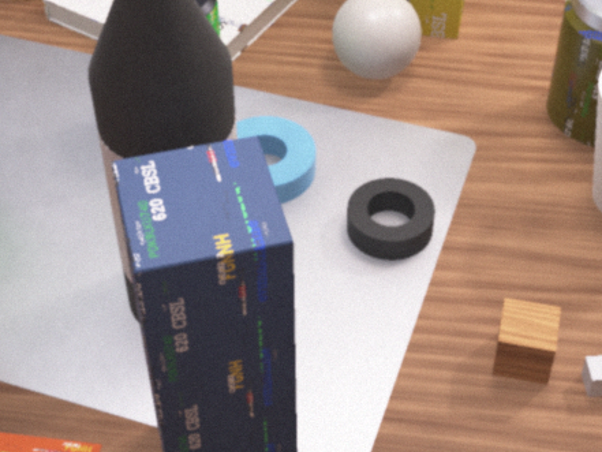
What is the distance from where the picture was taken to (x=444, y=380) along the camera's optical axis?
0.71m

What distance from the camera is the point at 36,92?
89.3cm

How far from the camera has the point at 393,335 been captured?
2.402 ft

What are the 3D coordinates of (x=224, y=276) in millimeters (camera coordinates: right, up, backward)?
(-33, -22, -504)

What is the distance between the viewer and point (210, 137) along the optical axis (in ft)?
2.04

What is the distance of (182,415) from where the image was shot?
57.0 centimetres

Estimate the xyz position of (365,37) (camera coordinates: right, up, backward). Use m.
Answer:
(0.046, 0.136, -0.854)

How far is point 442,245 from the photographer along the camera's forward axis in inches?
30.86

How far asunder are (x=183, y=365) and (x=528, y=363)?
244mm

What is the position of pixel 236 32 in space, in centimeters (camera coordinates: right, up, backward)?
(-4.9, 14.9, -90.8)

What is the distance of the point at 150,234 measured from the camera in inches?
19.80

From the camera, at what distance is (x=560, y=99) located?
0.84 meters

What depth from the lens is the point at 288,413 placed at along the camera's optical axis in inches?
23.27
